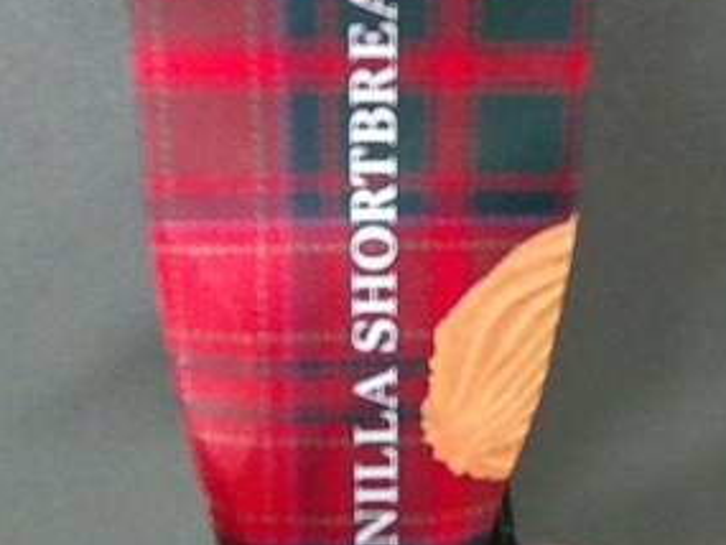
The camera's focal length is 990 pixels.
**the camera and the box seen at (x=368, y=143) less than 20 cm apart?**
Yes.

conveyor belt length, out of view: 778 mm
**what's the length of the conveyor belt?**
778 mm

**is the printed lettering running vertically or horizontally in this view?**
vertically

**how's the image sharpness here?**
It's a bit soft and grainy, but the large white lettering is still readable.

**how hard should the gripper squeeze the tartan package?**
gently, contents could crumble

